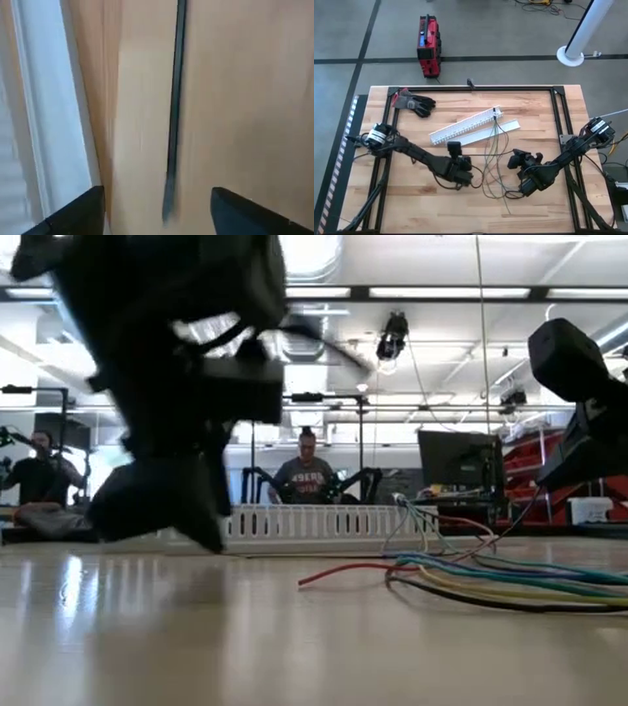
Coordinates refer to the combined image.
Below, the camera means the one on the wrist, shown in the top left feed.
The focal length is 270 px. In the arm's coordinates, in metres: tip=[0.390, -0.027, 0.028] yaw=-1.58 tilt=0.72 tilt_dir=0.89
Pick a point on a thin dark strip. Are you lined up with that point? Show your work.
Thin dark strip: pixel (173, 107)
Where the gripper would land if it went straight down: (196, 192)
Error right in the image ≈ -0.010 m
Error up in the image ≈ 0.045 m
Image right, in the arm's axes = (cos(yaw), sin(yaw)) = (cos(-1.58), sin(-1.58)) = (-0.009, -1.000)
Image up, in the arm's axes = (-sin(yaw), cos(yaw)) = (1.000, -0.009)
Move = error right × image right + error up × image up = -0.010 × (-0.009, -1.000) + 0.045 × (1.000, -0.009) = (0.045, 0.010) m
Goal = tip + move = (0.390, -0.027) + (0.045, 0.010) = (0.435, -0.017) m
Distance to move = √(0.045² + 0.010²) = 0.046 m
Lined up (within 0.02 m)? 0.046 ≥ 0.02, so no
